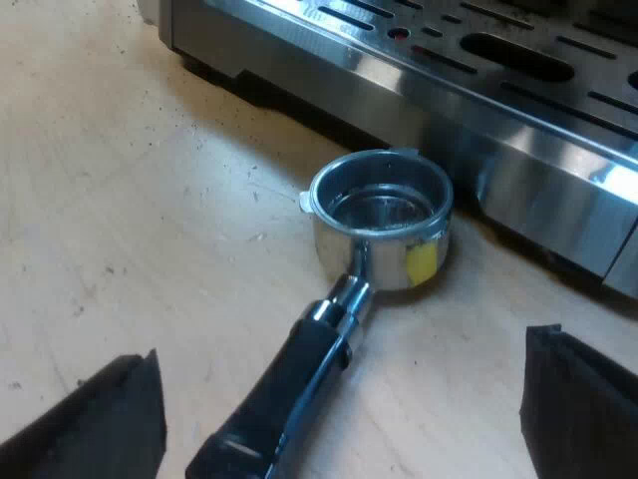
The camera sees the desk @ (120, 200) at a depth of 314 mm.
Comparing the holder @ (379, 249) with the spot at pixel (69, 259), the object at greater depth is the spot at pixel (69, 259).
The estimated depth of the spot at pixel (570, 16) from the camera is 300 mm.
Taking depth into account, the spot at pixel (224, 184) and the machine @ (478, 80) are 136 mm apart.
